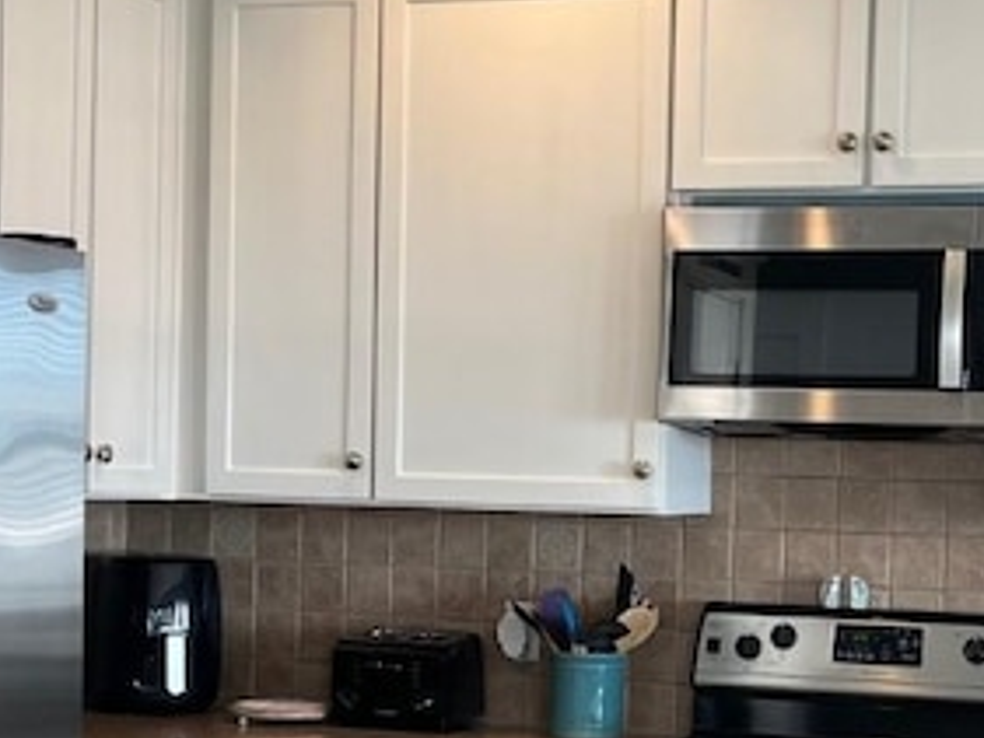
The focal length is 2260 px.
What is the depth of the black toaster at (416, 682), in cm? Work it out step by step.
Edge pixels: (328, 679), (486, 684)
True size ≈ 29.8 cm
Apparent size = √((486 − 328)² + (684 − 679)²) = 158 px
Distance = focal length × true size / apparent size = 2260 × 29.8 / 158 = 426.3 cm
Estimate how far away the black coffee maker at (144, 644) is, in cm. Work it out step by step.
Edge pixels: (154, 554), (154, 717)
True size ≈ 31.8 cm
Apparent size = 717 − 554 = 163 px
Distance = focal length × true size / apparent size = 2260 × 31.8 / 163 = 440.9 cm
